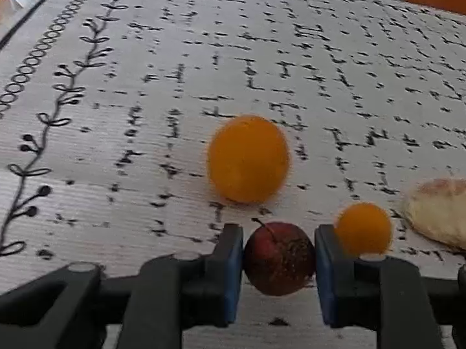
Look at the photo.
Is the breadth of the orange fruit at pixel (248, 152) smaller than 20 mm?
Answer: nope
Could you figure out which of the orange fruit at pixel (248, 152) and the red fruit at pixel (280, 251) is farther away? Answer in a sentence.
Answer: The orange fruit is more distant.
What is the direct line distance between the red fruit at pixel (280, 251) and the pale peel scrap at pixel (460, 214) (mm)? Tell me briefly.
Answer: ~124 mm
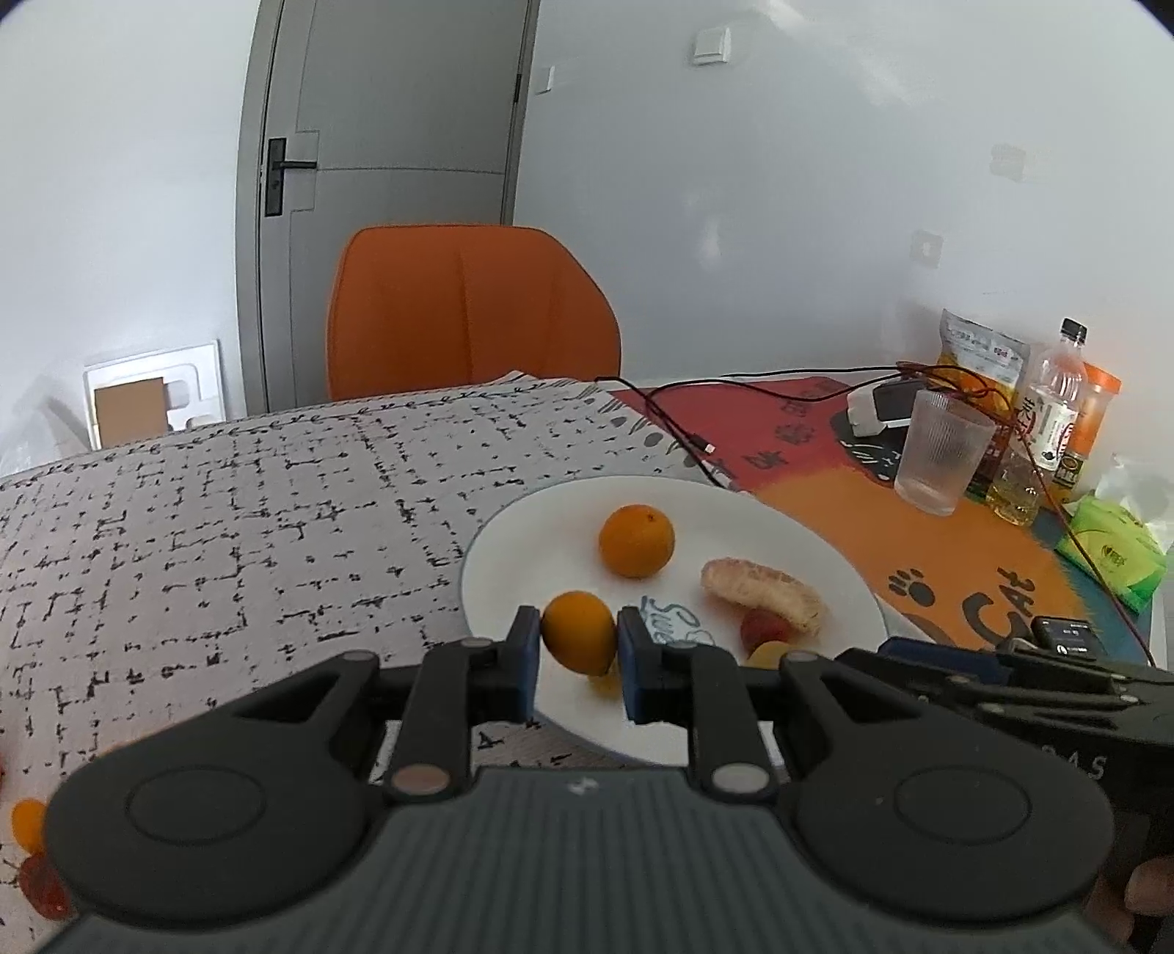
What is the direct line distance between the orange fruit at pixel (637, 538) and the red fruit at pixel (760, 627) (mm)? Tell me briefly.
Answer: ~80 mm
